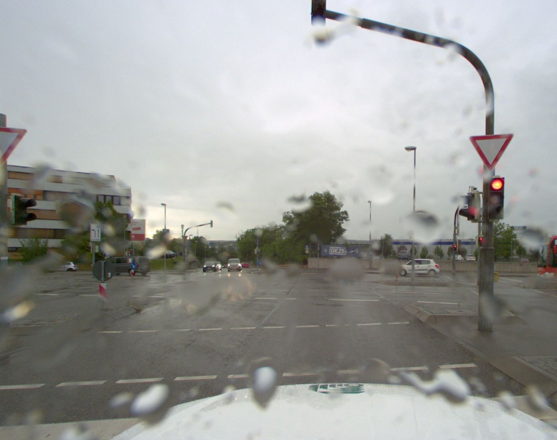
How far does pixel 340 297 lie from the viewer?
489 inches

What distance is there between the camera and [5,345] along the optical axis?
677 cm

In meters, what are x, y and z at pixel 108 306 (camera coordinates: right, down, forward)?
(-4.66, 2.44, 10.18)

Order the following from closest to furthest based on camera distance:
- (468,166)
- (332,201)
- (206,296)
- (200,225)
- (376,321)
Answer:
(468,166)
(376,321)
(206,296)
(200,225)
(332,201)

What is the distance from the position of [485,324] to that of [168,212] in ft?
131

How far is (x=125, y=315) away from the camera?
9791 mm

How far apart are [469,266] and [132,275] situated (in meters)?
31.0

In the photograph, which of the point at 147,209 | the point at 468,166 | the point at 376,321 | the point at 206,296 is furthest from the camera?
the point at 147,209

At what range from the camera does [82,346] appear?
9.70 meters

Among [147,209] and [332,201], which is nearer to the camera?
[147,209]

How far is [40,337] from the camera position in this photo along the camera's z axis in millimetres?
7300

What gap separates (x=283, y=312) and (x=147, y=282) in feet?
13.6

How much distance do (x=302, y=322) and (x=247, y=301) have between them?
4.76m

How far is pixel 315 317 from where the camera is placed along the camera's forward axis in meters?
8.32

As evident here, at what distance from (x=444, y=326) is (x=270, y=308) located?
17.1 ft

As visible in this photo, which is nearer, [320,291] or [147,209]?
[320,291]

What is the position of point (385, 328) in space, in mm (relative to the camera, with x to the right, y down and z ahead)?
(2295, 2271, 6781)

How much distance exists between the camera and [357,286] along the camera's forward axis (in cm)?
1652

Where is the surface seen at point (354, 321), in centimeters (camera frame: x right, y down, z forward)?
(176, 230, 741)

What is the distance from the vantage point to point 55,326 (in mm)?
7895

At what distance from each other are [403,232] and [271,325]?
14.5 meters

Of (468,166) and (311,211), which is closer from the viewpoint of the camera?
(468,166)

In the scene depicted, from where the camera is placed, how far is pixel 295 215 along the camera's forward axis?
5806 centimetres
